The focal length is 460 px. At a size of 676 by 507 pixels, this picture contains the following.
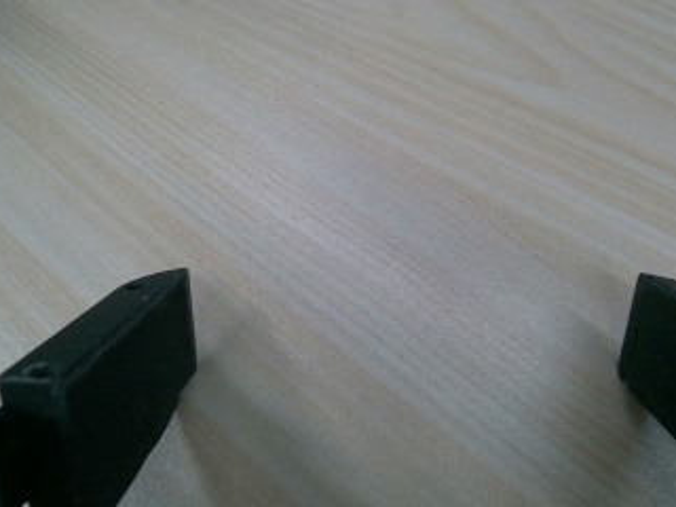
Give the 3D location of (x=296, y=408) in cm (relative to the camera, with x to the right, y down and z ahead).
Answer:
(-0.8, 3.2, 9.5)

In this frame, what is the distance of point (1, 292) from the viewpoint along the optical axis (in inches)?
4.33

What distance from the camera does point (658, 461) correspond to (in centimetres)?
8.7

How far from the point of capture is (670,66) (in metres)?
0.137

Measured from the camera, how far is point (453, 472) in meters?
0.088

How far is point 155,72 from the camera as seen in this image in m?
0.143

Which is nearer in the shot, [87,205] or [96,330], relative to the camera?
[96,330]

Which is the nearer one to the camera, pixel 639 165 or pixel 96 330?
pixel 96 330

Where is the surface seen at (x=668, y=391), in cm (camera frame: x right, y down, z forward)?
(5.4, 2.3, 7.2)

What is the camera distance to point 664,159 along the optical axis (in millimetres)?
121

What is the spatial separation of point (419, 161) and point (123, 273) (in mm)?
79

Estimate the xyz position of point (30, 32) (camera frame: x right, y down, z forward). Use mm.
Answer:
(-100, -72, 154)

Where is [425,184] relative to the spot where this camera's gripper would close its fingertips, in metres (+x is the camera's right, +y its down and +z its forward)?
(0.009, -0.025, 0.008)

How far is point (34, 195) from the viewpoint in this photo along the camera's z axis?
123mm

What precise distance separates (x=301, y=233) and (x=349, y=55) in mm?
65

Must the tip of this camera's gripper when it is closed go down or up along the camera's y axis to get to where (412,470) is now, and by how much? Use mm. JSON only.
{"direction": "down", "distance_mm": 36}

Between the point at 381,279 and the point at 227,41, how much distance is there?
96 millimetres

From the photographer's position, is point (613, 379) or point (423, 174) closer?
point (613, 379)

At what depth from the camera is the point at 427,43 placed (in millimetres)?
145

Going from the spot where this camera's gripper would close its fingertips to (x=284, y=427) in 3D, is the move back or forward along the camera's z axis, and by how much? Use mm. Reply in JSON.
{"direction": "back", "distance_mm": 18}

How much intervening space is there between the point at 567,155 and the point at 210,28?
0.118 meters

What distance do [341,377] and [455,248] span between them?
41 mm

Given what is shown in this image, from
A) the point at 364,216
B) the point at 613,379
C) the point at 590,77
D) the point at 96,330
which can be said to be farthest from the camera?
the point at 590,77

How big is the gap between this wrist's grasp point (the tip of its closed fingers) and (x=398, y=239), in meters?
0.010

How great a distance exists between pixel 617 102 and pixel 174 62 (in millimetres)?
135

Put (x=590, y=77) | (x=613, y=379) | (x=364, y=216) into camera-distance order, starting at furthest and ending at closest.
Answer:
1. (x=590, y=77)
2. (x=364, y=216)
3. (x=613, y=379)

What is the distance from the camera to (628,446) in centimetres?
8.9
